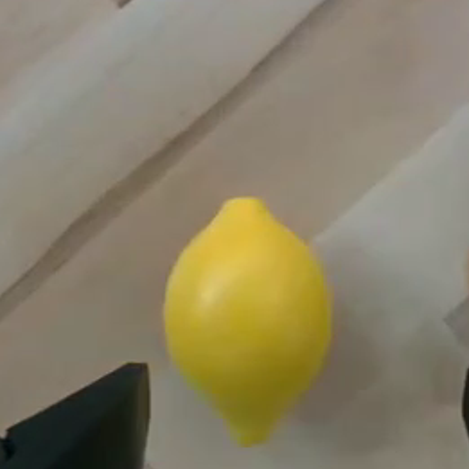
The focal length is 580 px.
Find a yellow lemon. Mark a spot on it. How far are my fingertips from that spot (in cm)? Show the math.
Where the fingertips would meet: pixel (310, 390), depth ≈ 11.0 cm
Yellow lemon: pixel (248, 297), depth ≈ 13.6 cm
Ahead = object depth - fingertip depth = 13.6 - 11.0 = 2.6 cm
Right of the fingertips ≈ -1.2 cm
Down from the fingertips ≈ -1.7 cm
Total distance = sqrt(ahead^2 + right^2 + down^2) = sqrt(2.6^2 + (-1.2)^2 + (-1.7)^2) = 3.3 cm
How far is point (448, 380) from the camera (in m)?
0.182
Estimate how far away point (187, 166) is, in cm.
17.8
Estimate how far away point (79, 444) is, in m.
0.074
